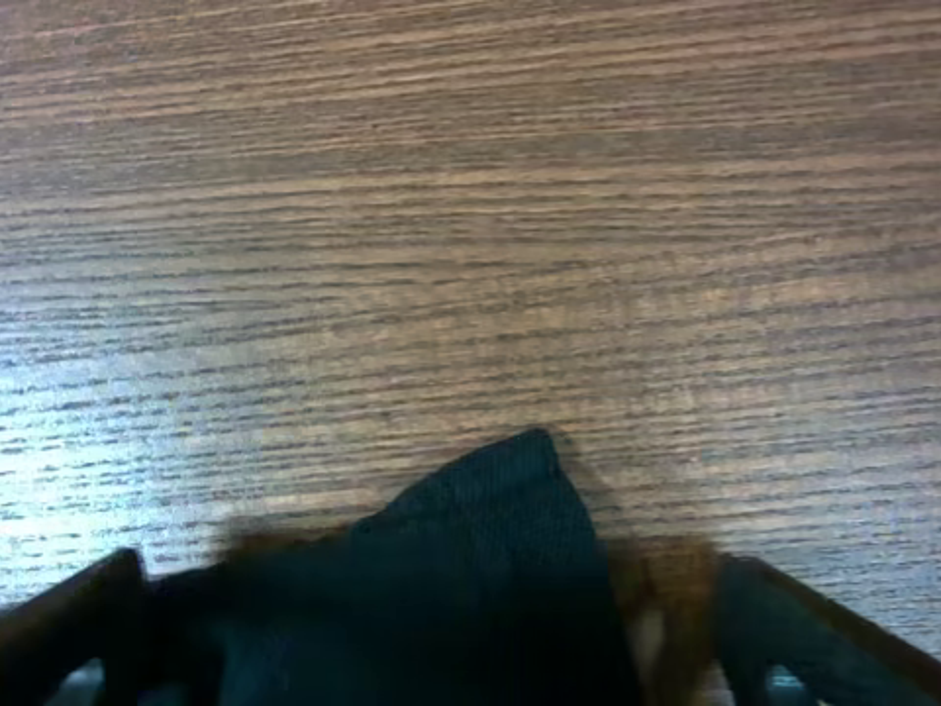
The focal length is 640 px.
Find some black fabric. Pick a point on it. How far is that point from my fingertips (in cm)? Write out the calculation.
Where the fingertips would meet: at (443, 584), depth ≈ 9.5 cm
Black fabric: at (440, 608), depth ≈ 10.1 cm
Ahead = object depth - fingertip depth = 10.1 - 9.5 = 0.6 cm
Right of the fingertips ≈ -0.1 cm
Down from the fingertips ≈ 0.6 cm
Total distance = √(ahead² + right² + down²) = √(0.6² + (-0.1)² + 0.6²) = 0.9 cm
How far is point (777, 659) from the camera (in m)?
0.08
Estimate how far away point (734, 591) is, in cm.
9.0
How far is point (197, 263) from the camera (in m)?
0.11
